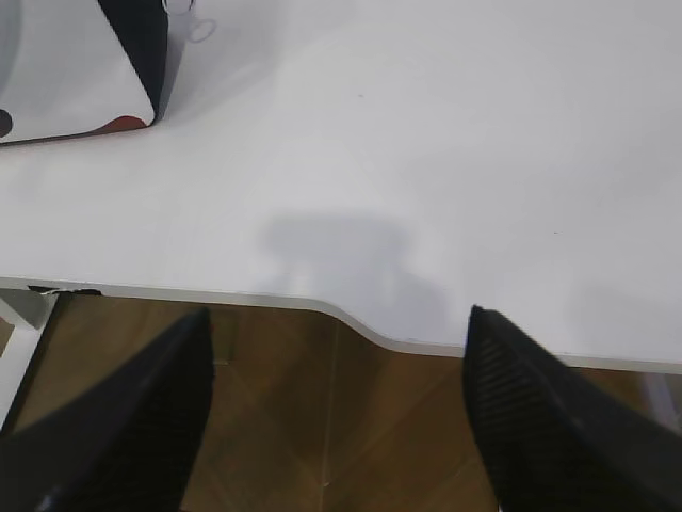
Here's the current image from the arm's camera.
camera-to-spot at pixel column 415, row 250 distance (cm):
35.9
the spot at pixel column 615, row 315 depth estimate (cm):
33.3
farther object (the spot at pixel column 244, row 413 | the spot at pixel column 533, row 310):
spot at pixel column 244, row 413
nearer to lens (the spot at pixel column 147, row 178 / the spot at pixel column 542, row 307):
spot at pixel column 542, row 307
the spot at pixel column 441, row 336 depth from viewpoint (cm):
32.5
